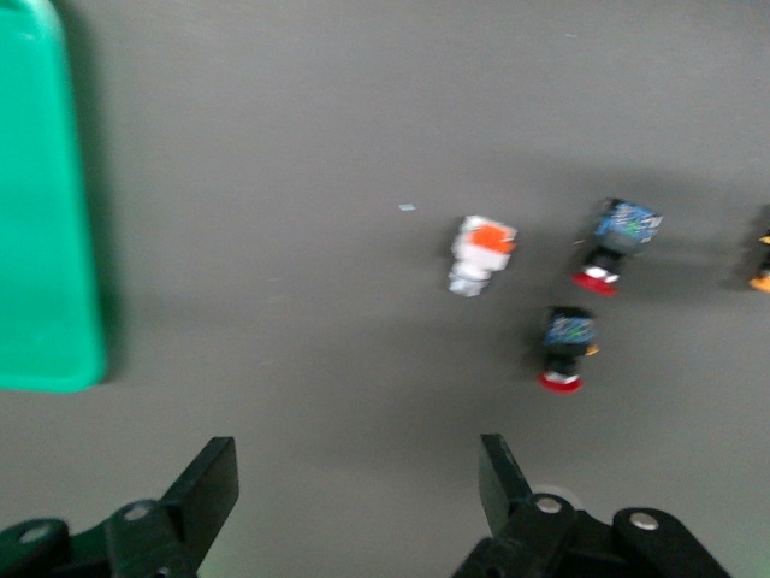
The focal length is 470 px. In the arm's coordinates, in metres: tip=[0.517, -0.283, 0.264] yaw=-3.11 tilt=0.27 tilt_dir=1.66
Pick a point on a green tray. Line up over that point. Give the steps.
Green tray: at (52, 346)
Where the gripper would land: (371, 261)
Gap right in the picture ≈ -0.301 m
Gap up in the picture ≈ -0.076 m
Picture right, in the arm's axes = (cos(yaw), sin(yaw)) = (cos(-3.11), sin(-3.11)) = (-1.000, -0.032)
Picture up, in the arm's axes = (-sin(yaw), cos(yaw)) = (0.032, -1.000)
Move = gap right × picture right + gap up × picture up = -0.301 × (-1.000, -0.032) + (-0.076) × (0.032, -1.000) = (0.299, 0.086) m
Target = tip + move = (0.517, -0.283) + (0.299, 0.086) = (0.816, -0.197) m
Length of the move = √(0.299² + 0.086²) = 0.311 m
Lined up before moving (within 0.02 m)? 0.311 ≥ 0.02, so no
